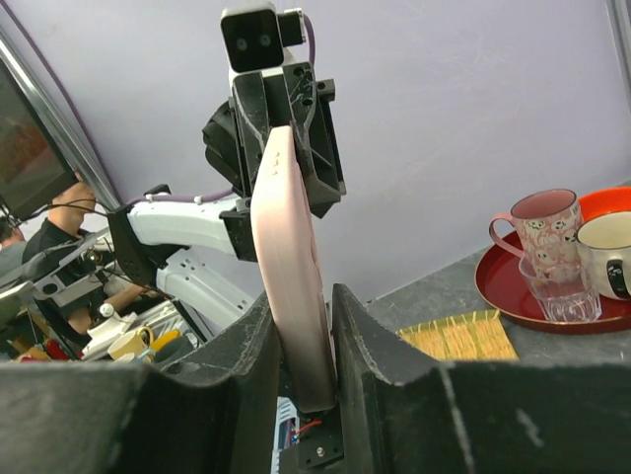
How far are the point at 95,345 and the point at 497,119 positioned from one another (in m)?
1.38

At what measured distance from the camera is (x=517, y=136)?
76.9 cm

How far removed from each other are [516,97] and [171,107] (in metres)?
0.66

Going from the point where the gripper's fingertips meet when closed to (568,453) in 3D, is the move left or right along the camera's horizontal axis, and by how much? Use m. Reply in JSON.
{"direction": "right", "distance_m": 0.022}

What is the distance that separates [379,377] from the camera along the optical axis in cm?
6.3

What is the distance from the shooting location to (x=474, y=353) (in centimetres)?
51.7

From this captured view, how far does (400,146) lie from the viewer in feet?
2.52

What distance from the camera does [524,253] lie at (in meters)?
0.61

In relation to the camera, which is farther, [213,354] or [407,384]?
[213,354]

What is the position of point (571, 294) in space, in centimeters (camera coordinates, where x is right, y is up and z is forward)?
(32.6, -7.2, 48.4)

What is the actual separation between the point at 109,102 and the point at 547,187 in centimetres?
88.8

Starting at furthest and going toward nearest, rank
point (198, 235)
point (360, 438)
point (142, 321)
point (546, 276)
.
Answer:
point (142, 321) > point (546, 276) > point (198, 235) > point (360, 438)

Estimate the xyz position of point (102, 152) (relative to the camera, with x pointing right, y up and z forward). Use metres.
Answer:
(-0.410, 0.165, 0.740)

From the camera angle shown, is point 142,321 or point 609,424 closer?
point 609,424

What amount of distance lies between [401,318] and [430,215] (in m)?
0.24

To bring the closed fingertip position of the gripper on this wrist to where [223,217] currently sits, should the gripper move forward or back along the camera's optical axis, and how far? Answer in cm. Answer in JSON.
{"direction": "forward", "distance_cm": 27.3}

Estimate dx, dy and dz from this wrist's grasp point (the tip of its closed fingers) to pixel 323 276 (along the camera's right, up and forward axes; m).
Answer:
(0.024, -0.064, 0.709)

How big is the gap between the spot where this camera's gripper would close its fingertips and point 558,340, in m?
0.48

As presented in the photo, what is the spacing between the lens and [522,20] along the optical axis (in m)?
0.70

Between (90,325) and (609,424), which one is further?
(90,325)

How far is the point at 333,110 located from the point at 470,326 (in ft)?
1.51

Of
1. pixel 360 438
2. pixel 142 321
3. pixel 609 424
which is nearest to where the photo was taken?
pixel 609 424

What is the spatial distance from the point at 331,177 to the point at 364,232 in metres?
0.57

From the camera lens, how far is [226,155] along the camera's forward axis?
1.207ft

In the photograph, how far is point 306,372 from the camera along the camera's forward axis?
11.4cm

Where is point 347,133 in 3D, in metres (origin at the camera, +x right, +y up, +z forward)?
(0.066, 0.204, 0.759)

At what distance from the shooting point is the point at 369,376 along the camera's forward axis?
6.6cm
